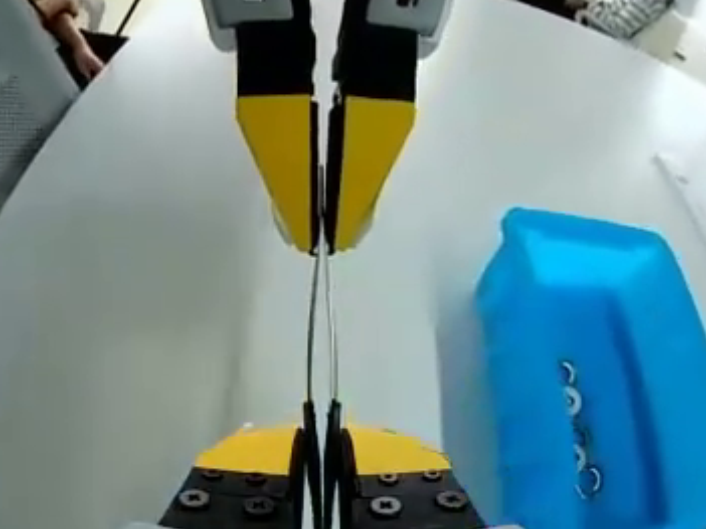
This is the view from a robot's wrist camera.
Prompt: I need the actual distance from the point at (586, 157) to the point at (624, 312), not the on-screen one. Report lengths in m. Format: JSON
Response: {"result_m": 0.172}

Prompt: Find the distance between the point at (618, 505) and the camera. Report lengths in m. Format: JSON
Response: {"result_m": 0.159}

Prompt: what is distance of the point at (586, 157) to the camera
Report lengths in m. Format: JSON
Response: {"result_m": 0.337}

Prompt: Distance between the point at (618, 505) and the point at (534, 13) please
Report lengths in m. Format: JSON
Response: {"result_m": 0.762}

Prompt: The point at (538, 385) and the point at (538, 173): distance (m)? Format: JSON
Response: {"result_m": 0.204}

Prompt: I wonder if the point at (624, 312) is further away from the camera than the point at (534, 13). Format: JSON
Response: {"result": false}

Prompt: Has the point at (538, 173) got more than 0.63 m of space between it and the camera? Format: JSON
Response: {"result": false}

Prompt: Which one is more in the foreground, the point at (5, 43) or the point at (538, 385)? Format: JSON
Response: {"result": "point at (538, 385)"}

